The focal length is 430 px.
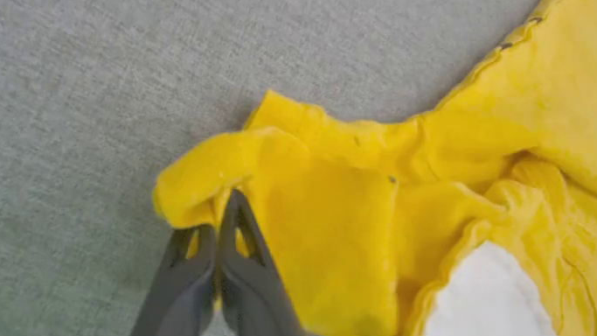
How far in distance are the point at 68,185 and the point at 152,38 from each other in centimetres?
5.1

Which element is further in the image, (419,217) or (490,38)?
(490,38)

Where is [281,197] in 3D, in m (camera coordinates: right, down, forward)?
(-0.005, 0.008, 0.123)

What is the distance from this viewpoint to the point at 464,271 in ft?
0.51

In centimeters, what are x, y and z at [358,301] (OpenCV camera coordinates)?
(1.6, 3.7, 12.6)

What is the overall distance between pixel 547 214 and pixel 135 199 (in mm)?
169

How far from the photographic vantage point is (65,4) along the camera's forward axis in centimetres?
11.0

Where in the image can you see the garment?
[560, 119]

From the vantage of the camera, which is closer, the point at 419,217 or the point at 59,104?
the point at 59,104

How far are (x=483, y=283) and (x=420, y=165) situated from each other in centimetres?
4.5

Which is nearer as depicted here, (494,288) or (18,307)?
(18,307)

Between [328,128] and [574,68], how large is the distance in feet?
0.64

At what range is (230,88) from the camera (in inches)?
5.44

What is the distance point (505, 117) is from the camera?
0.20 metres

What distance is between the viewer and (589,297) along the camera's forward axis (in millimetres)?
224

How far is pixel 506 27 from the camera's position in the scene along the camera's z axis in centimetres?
24.3

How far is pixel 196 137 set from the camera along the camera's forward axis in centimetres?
12.9

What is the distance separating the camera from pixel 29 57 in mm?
103
